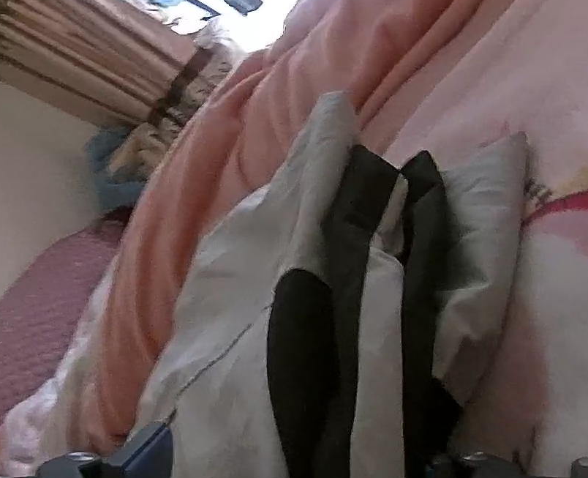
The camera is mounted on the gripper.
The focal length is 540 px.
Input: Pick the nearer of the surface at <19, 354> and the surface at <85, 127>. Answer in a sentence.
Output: Out of the surface at <19, 354> and the surface at <85, 127>, closest to the camera is the surface at <19, 354>.
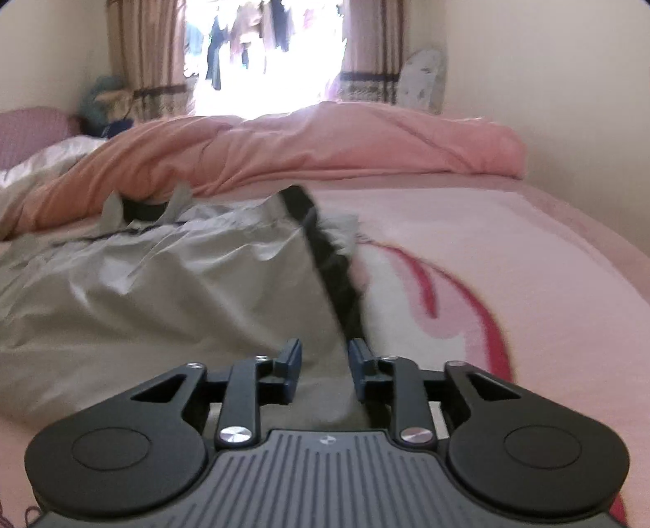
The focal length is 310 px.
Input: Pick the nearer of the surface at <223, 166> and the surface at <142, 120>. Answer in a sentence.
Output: Out of the surface at <223, 166> and the surface at <142, 120>, closest to the camera is the surface at <223, 166>.
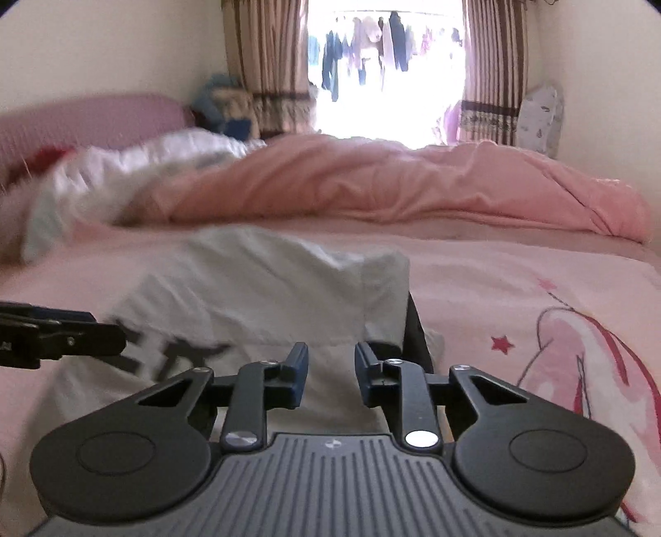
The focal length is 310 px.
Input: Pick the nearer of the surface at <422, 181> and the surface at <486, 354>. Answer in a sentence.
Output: Out of the surface at <422, 181> and the surface at <486, 354>, closest to the camera is the surface at <486, 354>.
